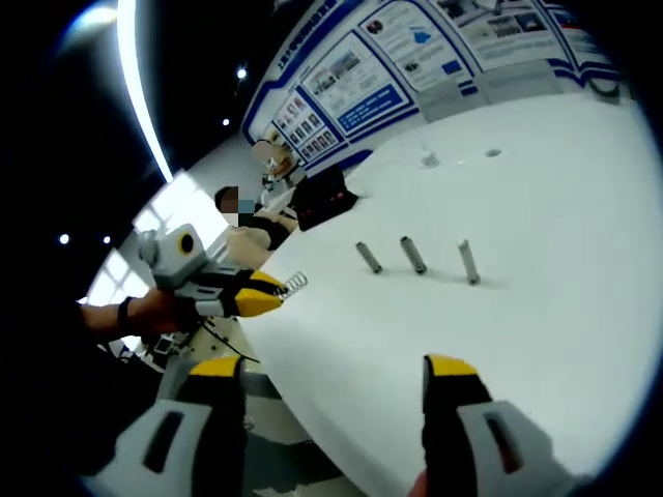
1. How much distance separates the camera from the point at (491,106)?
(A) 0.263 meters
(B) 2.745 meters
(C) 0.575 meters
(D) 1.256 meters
C
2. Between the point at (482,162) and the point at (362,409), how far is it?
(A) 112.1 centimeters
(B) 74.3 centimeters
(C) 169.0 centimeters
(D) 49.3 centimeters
D
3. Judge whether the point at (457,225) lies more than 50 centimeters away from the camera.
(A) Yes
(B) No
B
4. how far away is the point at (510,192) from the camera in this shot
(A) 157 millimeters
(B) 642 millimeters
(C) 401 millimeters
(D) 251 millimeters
D
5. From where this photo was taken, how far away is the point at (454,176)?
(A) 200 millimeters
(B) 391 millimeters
B
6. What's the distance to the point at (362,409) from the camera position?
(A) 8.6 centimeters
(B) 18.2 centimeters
B
